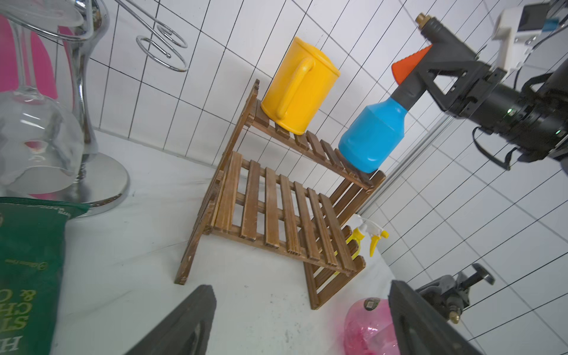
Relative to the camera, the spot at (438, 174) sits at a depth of 0.746 m.
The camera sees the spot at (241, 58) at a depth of 0.467 m.
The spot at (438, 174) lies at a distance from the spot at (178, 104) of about 0.881 m.
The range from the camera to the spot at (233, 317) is 0.344 m.
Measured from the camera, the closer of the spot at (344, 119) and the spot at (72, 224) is the spot at (72, 224).
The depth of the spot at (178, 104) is 0.492 m.
